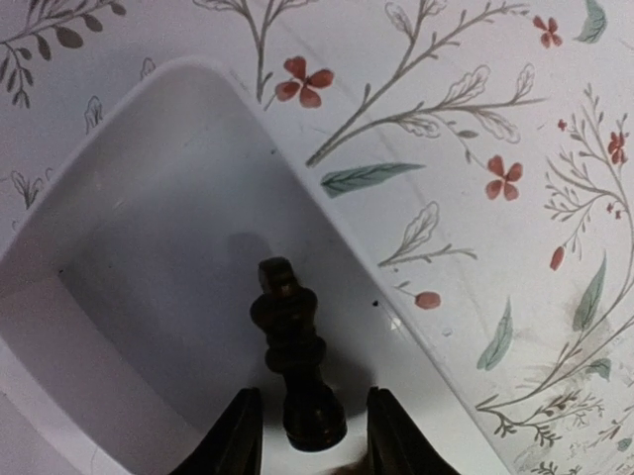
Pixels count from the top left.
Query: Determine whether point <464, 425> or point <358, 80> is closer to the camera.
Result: point <358, 80>
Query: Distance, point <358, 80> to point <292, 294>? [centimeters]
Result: 6
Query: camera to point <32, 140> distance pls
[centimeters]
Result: 8
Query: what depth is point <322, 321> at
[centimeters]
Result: 9
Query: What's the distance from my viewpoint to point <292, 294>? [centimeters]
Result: 8
